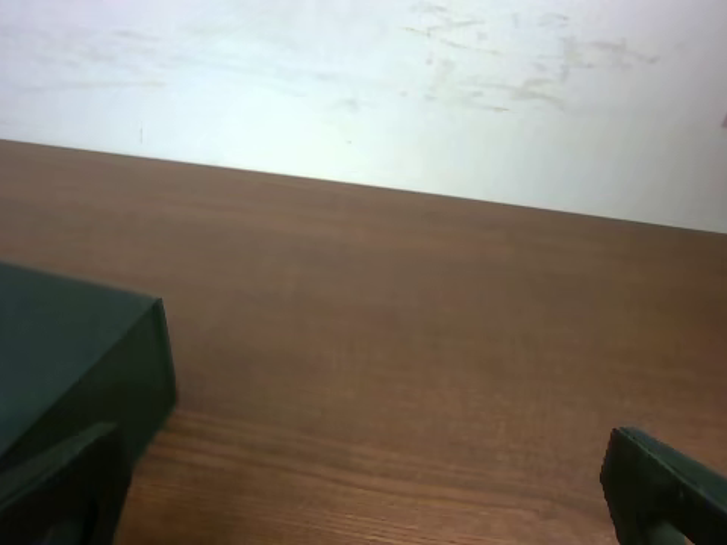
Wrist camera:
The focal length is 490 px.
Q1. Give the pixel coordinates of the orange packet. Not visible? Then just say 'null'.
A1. null

